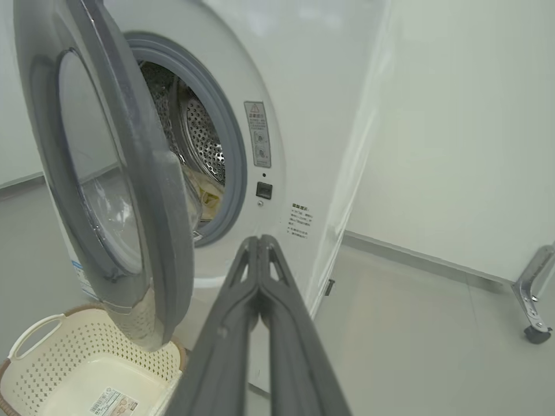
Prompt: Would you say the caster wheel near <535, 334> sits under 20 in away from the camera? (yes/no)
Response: no

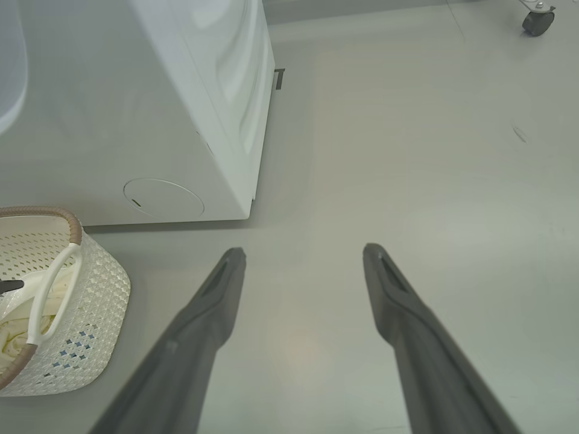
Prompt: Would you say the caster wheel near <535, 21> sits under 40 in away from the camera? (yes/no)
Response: yes

